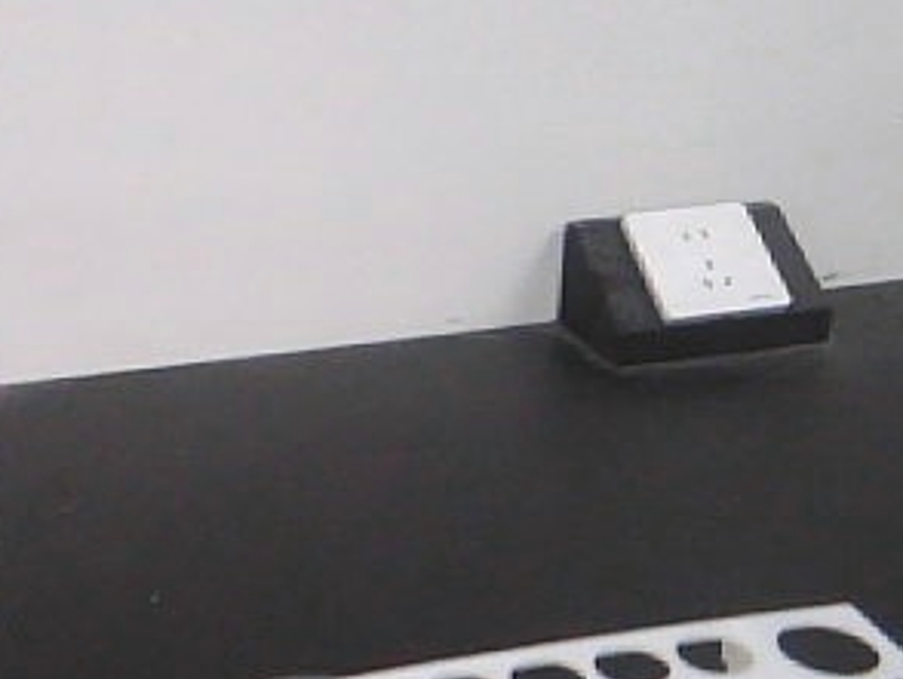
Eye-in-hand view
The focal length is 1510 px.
A grasp on the wall socket at (707, 265) requires a jaw opening of about 3.4 inches.
From where the picture was taken, the wall socket at (707, 265) is about 37.6 inches away.
